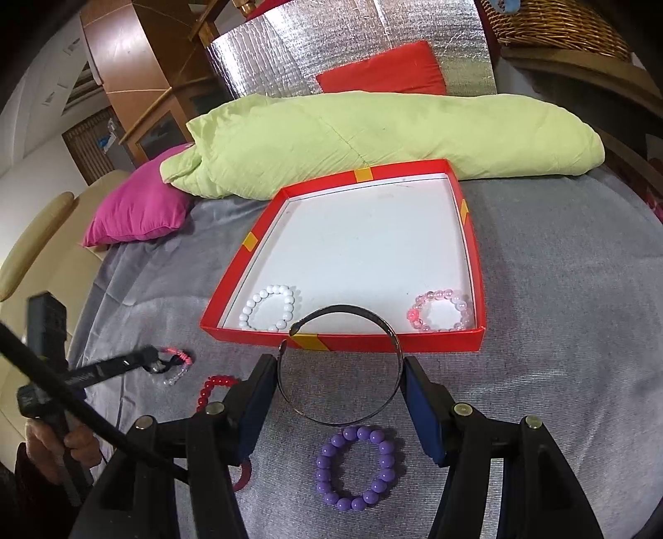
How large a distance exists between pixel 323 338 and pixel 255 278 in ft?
0.508

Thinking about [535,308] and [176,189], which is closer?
[535,308]

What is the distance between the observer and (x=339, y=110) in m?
0.309

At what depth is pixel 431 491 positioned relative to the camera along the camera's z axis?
0.362 feet

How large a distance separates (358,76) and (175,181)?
64.0 cm

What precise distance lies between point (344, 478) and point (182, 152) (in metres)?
0.643

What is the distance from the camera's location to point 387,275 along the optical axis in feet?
0.748

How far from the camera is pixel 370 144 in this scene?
1.029 feet

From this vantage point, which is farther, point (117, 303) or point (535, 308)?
point (117, 303)

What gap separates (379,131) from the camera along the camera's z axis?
30.1 cm

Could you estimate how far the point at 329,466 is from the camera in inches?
5.47

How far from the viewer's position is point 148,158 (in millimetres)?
782

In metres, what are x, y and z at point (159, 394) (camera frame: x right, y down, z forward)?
(-0.209, 0.120, 0.230)

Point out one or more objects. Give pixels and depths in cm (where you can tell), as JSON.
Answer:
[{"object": "dark open bangle", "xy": [331, 365]}, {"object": "red tray", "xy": [468, 233], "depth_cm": 20.1}, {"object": "grey bedspread", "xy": [559, 331]}]

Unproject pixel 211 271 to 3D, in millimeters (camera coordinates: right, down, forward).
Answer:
(-192, -32, 359)

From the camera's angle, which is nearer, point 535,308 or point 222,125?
point 535,308

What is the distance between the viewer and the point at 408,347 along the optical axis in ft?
0.561

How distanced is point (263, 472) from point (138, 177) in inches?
30.77
